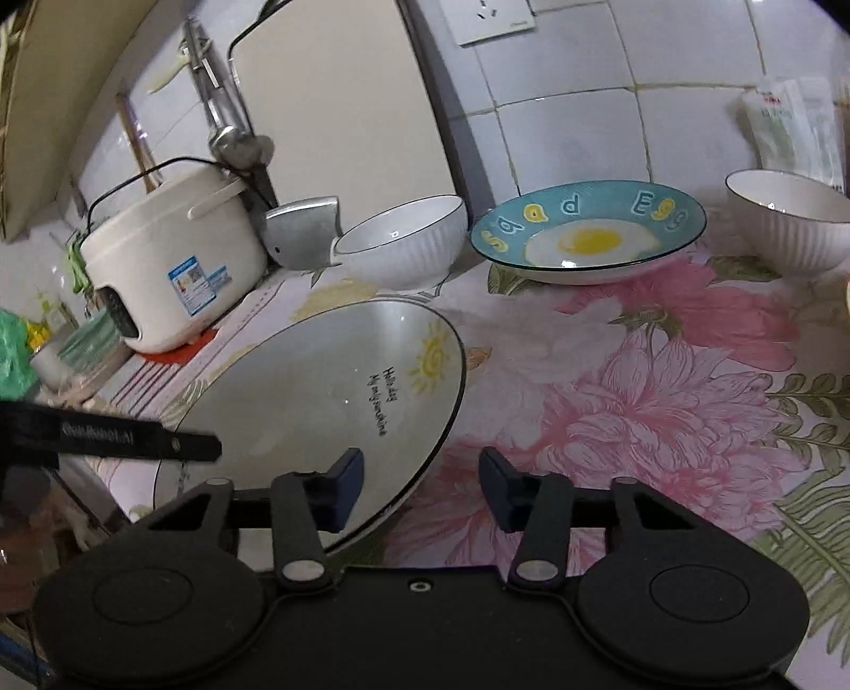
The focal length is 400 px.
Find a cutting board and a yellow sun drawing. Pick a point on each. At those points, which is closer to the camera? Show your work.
Cutting board: at (329, 75), depth ~ 35.3 cm
Yellow sun drawing: at (429, 372), depth ~ 18.6 cm
Compare the depths: 18.6 < 35.3
Closer: yellow sun drawing
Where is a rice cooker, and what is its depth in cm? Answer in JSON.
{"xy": [175, 259], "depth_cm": 41.1}
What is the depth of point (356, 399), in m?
0.216
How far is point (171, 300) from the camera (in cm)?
41.9
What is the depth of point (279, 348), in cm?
25.6
